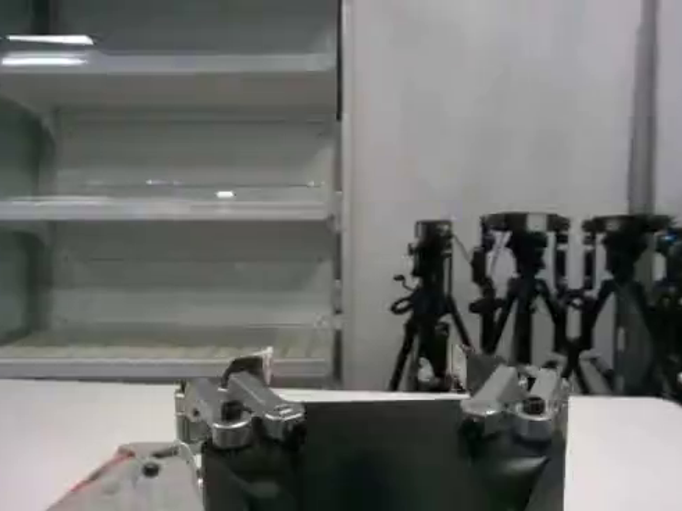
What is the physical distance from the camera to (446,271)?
108.4 cm

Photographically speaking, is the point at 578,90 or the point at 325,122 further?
the point at 578,90

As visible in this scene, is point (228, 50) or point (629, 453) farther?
point (228, 50)

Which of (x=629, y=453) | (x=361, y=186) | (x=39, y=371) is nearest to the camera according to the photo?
(x=629, y=453)

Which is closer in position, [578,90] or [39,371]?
[39,371]

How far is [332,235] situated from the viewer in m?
1.411

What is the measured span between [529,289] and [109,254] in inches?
49.45

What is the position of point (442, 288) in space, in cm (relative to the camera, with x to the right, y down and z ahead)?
(24.1, 7.8, 108.3)

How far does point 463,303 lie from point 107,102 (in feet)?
4.241

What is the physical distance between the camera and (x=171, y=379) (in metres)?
1.080

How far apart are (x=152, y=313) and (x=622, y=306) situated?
4.493 ft

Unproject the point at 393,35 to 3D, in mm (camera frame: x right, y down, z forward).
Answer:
(189, -783, 1643)

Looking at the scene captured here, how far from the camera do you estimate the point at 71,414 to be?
61.0cm

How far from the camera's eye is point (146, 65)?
45.12 inches

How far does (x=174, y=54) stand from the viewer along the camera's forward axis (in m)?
1.146

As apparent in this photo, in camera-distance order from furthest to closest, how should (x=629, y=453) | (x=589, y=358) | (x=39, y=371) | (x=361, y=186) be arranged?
(x=361, y=186)
(x=589, y=358)
(x=39, y=371)
(x=629, y=453)

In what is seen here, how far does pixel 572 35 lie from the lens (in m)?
1.643

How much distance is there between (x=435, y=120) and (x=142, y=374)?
1247 mm

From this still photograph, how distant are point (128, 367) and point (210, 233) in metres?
0.501

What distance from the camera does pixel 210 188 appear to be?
1.476 metres

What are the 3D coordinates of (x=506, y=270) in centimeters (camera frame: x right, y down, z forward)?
(56.9, 5.1, 156.2)

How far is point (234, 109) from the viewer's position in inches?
57.08

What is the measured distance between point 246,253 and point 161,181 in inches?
14.19
